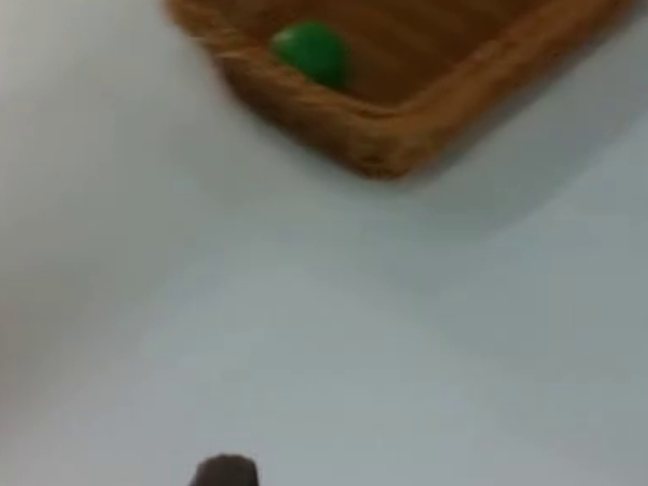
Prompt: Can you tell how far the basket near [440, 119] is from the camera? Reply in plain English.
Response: The camera is 50.1 cm from the basket near [440, 119].

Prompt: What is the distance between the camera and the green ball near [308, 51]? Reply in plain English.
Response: Looks like 54.8 cm.

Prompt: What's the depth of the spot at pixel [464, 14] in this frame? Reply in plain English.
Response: It's about 62.1 cm away.

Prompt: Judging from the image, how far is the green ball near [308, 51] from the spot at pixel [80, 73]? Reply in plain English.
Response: Estimated: 15.3 cm.

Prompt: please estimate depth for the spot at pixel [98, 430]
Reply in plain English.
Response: It's about 45.0 cm away.

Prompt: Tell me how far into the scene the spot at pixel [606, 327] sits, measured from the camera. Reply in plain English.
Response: Its depth is about 47.7 cm.

